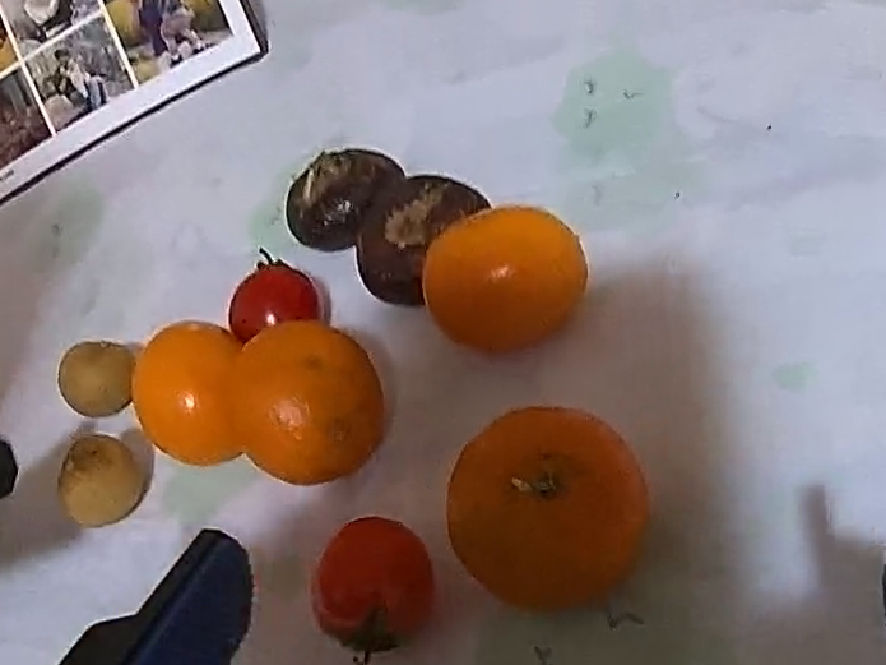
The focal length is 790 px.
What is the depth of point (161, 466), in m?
0.211
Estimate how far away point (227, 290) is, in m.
0.265
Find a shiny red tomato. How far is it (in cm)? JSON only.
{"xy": [372, 578], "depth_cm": 14.5}
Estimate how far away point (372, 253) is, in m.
0.223
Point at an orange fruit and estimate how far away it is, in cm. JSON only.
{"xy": [550, 504], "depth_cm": 13.5}
